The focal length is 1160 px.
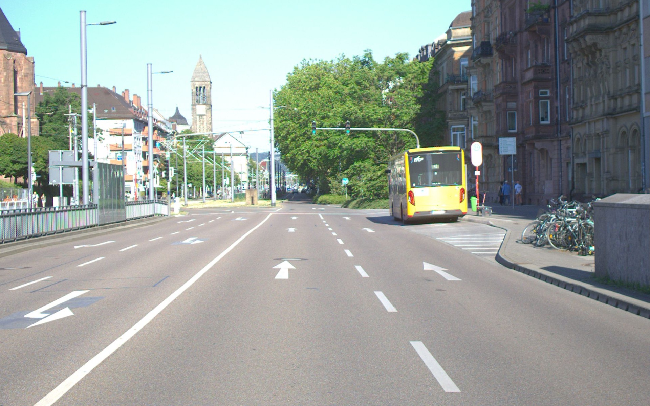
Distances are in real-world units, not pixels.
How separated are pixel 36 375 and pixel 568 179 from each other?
6251cm

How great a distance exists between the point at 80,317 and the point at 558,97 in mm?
59476

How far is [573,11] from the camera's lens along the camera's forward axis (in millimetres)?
68425

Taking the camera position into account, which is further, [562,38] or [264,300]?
[562,38]

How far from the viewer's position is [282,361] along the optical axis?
35.0 feet

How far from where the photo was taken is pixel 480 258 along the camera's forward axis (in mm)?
26816

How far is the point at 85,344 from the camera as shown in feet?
39.2

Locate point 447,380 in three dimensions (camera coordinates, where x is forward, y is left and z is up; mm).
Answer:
(9597, -1030, -1494)

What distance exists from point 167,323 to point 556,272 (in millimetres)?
9148

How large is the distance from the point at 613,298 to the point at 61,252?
1892 cm

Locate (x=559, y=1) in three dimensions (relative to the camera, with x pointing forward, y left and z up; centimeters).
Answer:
(7176, -1461, 1217)

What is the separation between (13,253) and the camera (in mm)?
30666

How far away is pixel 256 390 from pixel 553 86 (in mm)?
64123

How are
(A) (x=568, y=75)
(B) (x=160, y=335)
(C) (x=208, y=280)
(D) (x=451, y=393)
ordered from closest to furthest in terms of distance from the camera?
(D) (x=451, y=393) < (B) (x=160, y=335) < (C) (x=208, y=280) < (A) (x=568, y=75)

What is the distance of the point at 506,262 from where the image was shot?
2572 centimetres

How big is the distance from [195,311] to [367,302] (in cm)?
267

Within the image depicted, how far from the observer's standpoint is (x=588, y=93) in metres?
65.9

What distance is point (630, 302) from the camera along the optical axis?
1536 centimetres

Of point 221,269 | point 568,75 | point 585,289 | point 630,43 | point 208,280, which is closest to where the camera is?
point 585,289

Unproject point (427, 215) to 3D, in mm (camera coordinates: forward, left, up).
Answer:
(48907, -4403, -671)

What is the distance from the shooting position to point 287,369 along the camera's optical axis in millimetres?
10160

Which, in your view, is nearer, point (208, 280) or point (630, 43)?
point (208, 280)

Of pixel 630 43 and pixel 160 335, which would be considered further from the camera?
pixel 630 43
